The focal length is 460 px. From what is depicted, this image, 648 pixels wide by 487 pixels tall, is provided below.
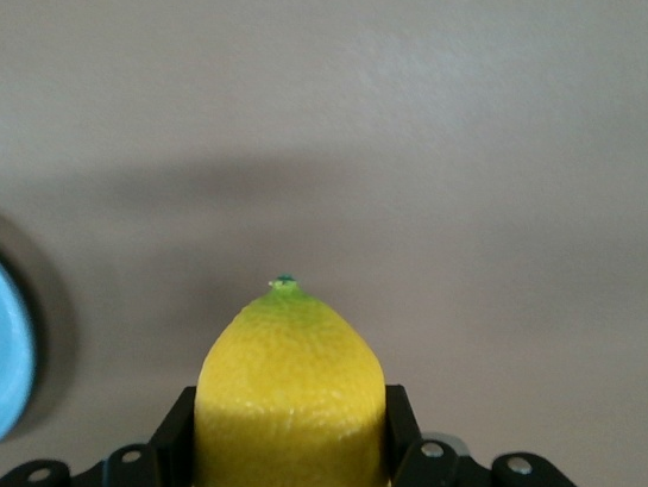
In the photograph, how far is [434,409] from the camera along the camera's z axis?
1.094 ft

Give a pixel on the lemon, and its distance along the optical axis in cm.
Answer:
[289,413], 11.4 cm

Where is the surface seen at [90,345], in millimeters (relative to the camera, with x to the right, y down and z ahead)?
(-166, 73, 328)

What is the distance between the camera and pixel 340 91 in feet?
0.926

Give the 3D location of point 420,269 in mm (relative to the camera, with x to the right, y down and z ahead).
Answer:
(64, 17, 308)

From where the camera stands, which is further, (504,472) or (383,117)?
(383,117)

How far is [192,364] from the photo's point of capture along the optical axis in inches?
12.98

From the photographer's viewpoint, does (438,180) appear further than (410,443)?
Yes

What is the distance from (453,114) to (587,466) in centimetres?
27.8

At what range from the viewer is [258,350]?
12.5 centimetres

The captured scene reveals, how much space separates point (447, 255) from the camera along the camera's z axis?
306 mm

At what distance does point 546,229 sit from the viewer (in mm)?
300

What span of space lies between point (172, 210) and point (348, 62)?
0.482ft

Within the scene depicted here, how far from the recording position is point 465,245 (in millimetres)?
304

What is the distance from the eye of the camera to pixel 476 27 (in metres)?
0.272

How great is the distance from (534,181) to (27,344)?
0.354 m

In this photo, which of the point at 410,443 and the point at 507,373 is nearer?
the point at 410,443

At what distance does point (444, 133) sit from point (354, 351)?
0.643 feet
